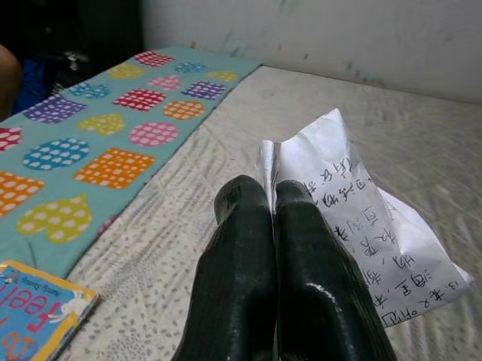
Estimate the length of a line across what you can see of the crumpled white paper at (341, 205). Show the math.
True span ≈ 7.5 cm
Opposite edges: (288, 140), (426, 311)
Span in pixels = √((426 − 288)² + (311 − 140)²) = 220 px
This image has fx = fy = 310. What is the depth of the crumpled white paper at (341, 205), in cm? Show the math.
Depth = focal length × true span ÷ span in pixels = 310 × 7.5 ÷ 220 = 10.6 cm
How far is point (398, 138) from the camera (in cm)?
87.7
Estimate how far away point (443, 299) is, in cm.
10.0
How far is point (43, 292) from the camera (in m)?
0.429
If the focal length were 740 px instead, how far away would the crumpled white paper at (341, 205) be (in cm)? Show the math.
Depth = focal length × true span ÷ span in pixels = 740 × 7.5 ÷ 220 = 25.2 cm
